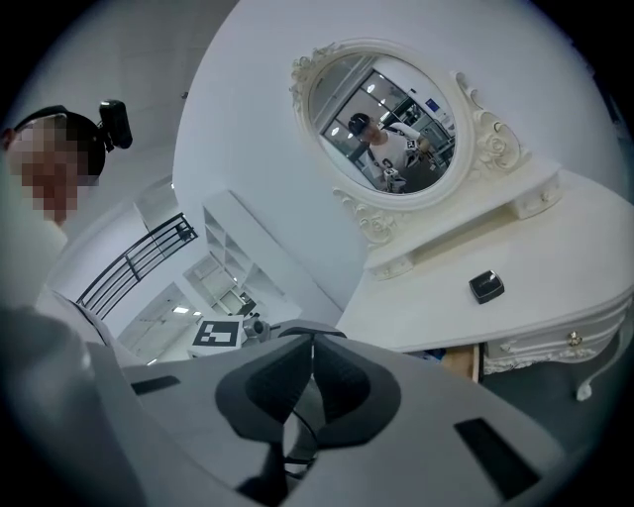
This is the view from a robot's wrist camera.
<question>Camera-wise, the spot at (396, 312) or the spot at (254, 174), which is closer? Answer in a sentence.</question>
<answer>The spot at (396, 312) is closest.</answer>
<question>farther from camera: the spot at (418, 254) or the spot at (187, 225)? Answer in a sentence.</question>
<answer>The spot at (187, 225) is the more distant one.</answer>
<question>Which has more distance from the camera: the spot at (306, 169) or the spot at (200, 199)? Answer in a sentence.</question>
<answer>That's the spot at (200, 199).</answer>
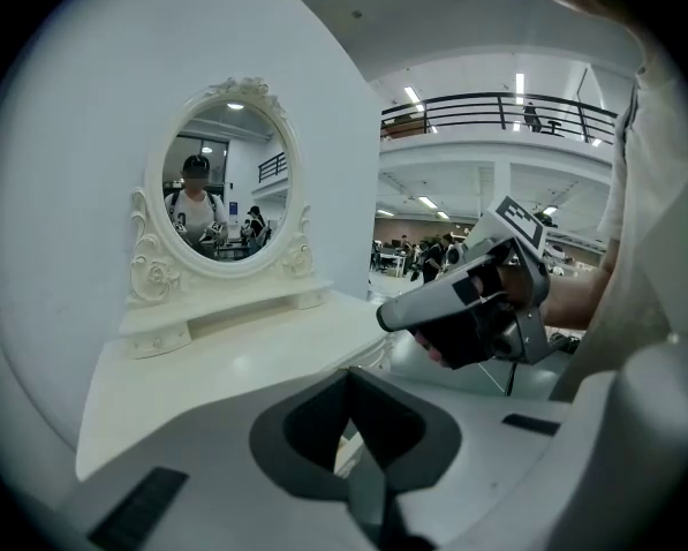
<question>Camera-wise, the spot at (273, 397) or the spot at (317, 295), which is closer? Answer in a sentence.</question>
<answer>The spot at (273, 397) is closest.</answer>
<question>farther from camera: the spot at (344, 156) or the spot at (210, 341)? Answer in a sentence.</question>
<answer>The spot at (344, 156) is the more distant one.</answer>
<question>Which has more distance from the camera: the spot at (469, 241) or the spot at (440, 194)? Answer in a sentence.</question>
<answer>That's the spot at (440, 194).</answer>
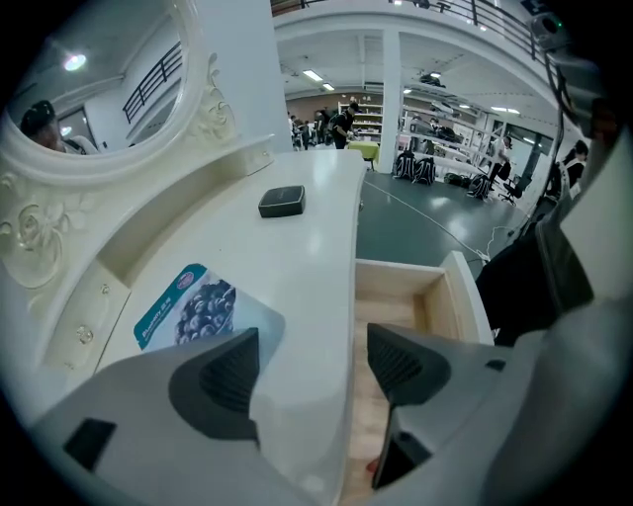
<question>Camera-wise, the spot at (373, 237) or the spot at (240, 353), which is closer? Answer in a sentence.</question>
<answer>The spot at (240, 353) is closest.</answer>
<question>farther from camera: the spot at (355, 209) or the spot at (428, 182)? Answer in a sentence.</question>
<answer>The spot at (428, 182) is the more distant one.</answer>
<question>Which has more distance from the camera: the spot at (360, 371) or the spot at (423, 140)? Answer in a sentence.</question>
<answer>That's the spot at (423, 140).</answer>
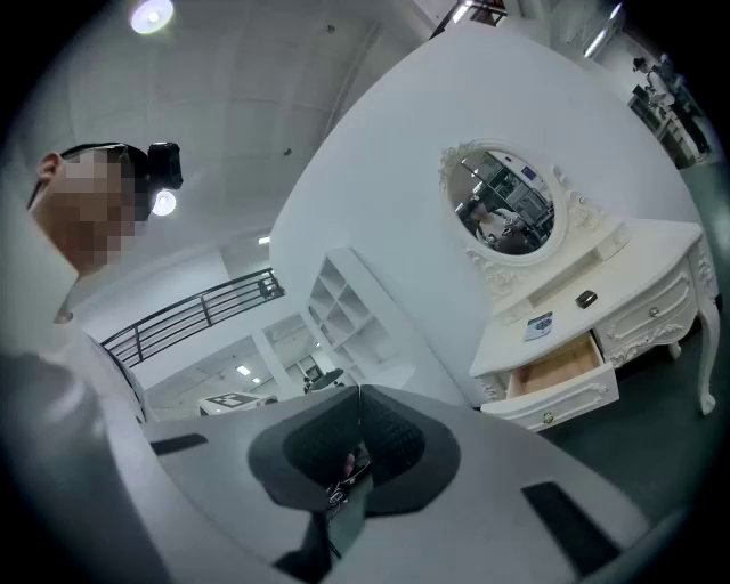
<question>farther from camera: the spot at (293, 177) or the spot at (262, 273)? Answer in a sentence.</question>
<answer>The spot at (293, 177) is the more distant one.</answer>
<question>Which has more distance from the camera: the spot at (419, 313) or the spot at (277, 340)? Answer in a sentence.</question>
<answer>That's the spot at (277, 340).</answer>
